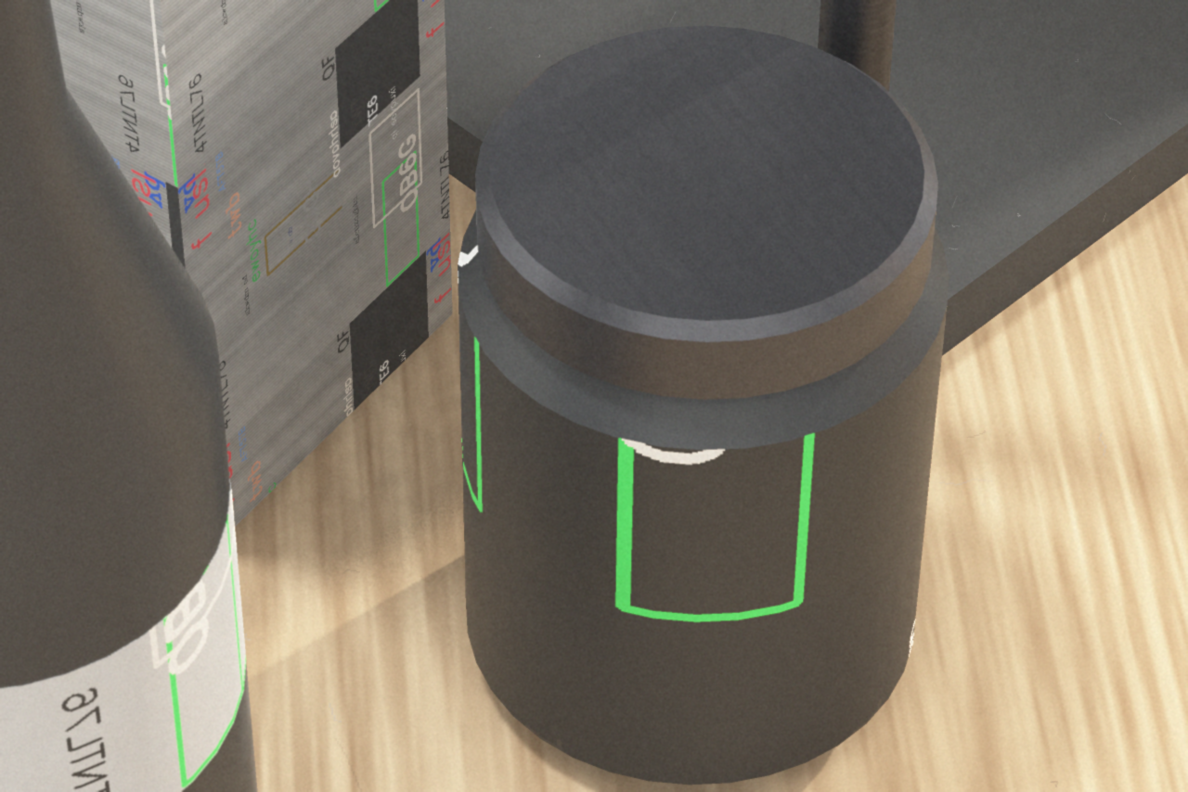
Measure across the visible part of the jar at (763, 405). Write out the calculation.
Real span ≈ 6.8 cm
Endpoints: (461, 405), (936, 405)
Apparent span = 936 - 461 = 475 px
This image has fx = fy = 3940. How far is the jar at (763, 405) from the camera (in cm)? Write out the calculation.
Depth = focal length * real span / apparent span = 3940 * 6.8 / 475 = 56.4 cm
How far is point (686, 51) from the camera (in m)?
0.561
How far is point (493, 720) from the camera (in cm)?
60.3
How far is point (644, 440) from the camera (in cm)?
53.5
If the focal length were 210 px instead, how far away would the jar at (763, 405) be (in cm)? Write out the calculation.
Depth = focal length * real span / apparent span = 210 * 6.8 / 475 = 3.0 cm
